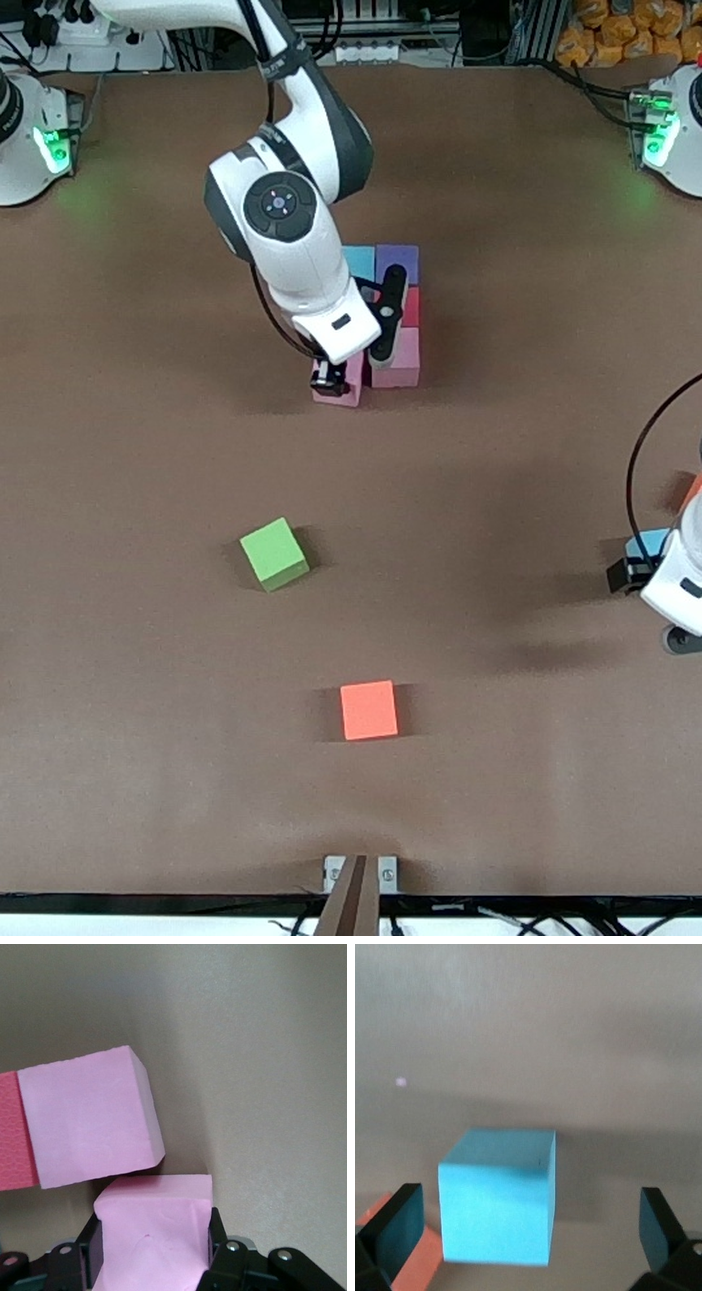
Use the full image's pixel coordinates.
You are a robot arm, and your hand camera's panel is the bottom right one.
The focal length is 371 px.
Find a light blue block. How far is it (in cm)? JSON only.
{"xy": [498, 1195], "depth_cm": 20.4}
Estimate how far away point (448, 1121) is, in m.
0.261
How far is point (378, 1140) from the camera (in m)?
0.267
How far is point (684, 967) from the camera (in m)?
0.230
